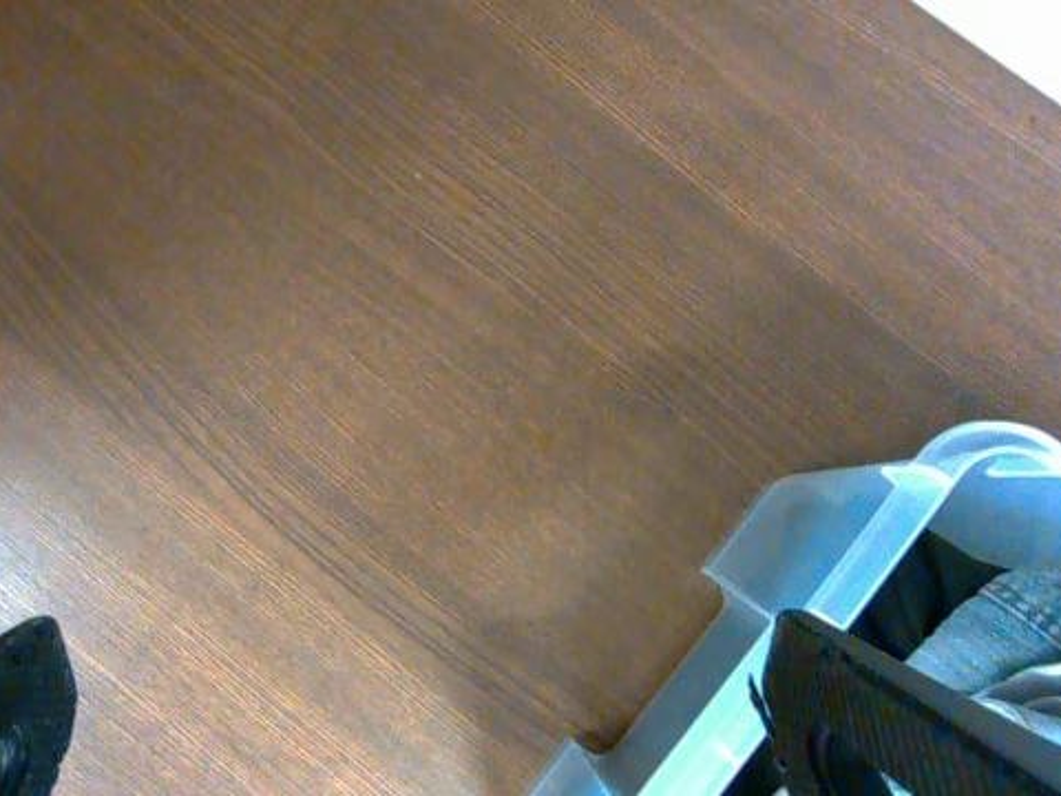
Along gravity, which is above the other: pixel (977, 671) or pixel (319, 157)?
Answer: pixel (977, 671)
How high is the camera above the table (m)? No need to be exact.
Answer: about 0.36 m
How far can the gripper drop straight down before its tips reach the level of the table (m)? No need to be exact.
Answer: about 0.26 m
